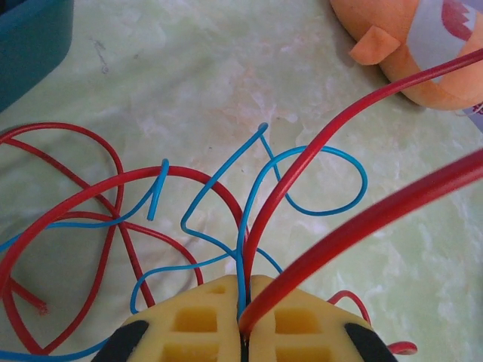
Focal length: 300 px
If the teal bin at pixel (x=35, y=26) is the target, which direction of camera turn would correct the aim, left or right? left
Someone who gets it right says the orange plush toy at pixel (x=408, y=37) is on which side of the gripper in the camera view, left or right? right
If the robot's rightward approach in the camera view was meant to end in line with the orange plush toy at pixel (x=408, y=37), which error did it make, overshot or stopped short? stopped short
